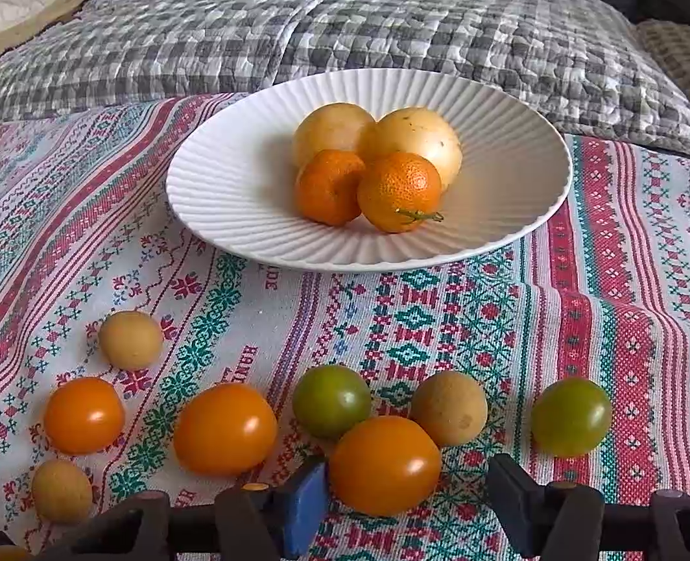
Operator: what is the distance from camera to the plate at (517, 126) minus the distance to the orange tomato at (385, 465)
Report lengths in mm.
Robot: Something like 129 millimeters.
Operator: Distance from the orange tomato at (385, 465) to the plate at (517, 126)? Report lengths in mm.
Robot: Roughly 216 millimeters in a straight line.
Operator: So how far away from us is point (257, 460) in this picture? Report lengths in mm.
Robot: Close to 156 millimeters.
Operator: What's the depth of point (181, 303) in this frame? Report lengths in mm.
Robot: I'd estimate 230 millimeters.
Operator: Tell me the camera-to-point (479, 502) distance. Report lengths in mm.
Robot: Looks like 147 millimeters.
